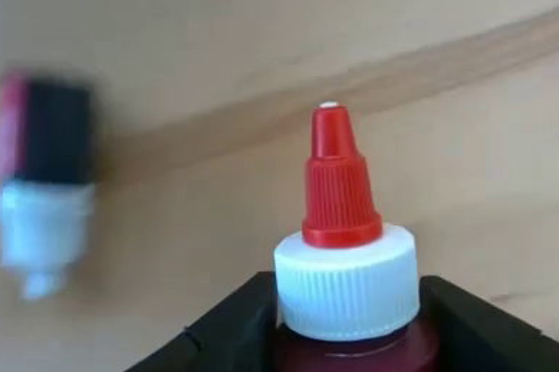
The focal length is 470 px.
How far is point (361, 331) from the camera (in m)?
0.08
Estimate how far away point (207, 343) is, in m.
0.07
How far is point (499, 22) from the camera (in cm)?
12.2
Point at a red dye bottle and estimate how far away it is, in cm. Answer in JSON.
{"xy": [357, 345], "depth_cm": 8.2}
